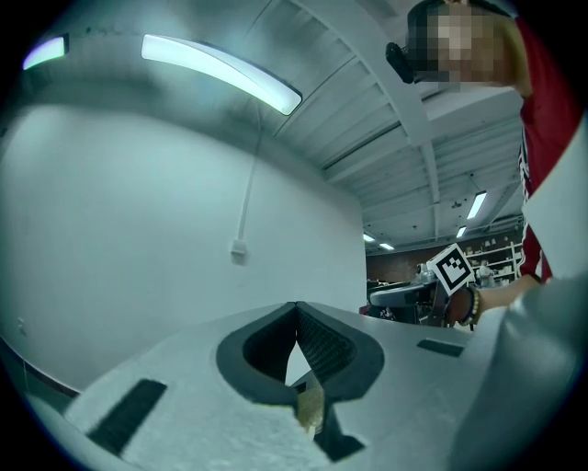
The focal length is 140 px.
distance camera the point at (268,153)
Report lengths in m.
1.31
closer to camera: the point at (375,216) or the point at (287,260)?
point at (287,260)
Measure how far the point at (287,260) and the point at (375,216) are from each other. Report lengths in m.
3.09
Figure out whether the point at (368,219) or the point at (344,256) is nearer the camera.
point at (344,256)
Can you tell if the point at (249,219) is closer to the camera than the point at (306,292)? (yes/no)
Yes.
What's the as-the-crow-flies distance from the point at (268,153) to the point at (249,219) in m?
0.78
